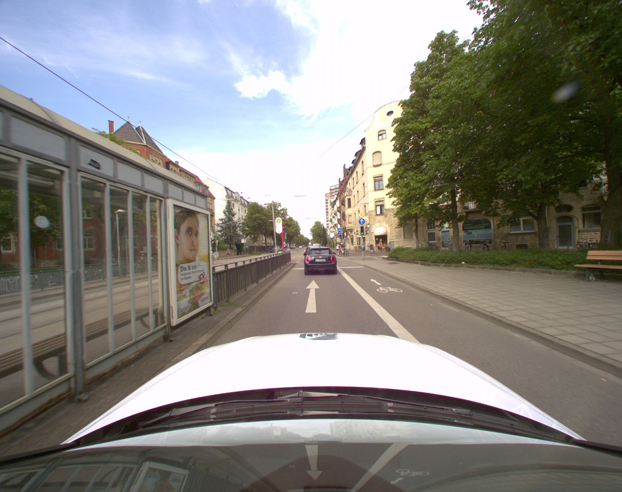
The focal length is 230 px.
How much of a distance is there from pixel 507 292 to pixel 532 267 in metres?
3.90

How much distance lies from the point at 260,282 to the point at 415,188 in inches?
390

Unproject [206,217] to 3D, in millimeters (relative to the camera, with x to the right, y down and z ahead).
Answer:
(-2170, -532, 4620)

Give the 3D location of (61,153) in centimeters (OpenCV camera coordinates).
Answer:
(-221, -78, 203)

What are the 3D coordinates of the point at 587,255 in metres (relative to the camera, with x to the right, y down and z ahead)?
(7.92, 0.32, 6.78)

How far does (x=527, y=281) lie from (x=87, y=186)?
9831 mm

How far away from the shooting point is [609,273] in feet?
21.5

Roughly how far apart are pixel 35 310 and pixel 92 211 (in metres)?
0.97

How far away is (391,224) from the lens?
31.8 metres

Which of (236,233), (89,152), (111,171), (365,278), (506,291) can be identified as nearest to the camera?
(89,152)

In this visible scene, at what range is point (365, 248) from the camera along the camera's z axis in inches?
1372

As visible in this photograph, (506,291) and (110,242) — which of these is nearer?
(110,242)

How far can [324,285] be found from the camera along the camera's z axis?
8508mm

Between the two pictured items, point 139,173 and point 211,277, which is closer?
point 139,173

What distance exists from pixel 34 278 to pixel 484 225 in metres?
36.5

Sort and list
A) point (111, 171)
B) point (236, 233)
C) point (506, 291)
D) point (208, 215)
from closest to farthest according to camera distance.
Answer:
point (111, 171) < point (208, 215) < point (506, 291) < point (236, 233)

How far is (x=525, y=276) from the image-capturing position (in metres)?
7.75

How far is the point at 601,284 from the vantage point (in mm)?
5957

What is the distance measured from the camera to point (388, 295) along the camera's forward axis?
22.1 feet

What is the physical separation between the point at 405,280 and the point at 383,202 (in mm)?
25569

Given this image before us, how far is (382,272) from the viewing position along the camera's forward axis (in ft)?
38.5

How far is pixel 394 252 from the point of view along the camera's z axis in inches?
721

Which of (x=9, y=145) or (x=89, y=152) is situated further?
(x=89, y=152)
